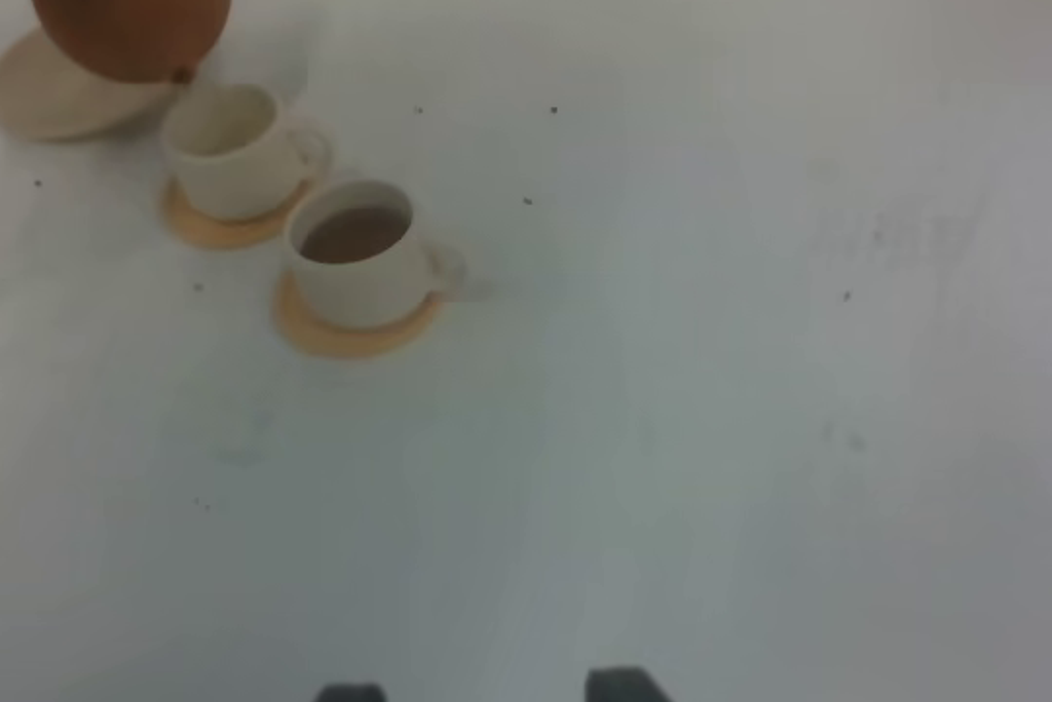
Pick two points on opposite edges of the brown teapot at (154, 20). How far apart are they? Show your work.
Actual size ≈ 8.9 cm
Edges: (41, 20), (225, 20)
Size in the image = 225 − 41 = 184 px
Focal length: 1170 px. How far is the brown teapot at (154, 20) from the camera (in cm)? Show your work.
Distance from the camera = focal length × actual size ÷ size in the image = 1170 × 8.9 ÷ 184 = 56.6 cm
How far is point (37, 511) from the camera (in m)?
0.474
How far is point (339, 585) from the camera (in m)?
0.435
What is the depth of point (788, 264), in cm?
51.6
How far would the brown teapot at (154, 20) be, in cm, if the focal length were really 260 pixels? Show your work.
Distance from the camera = focal length × actual size ÷ size in the image = 260 × 8.9 ÷ 184 = 12.6 cm
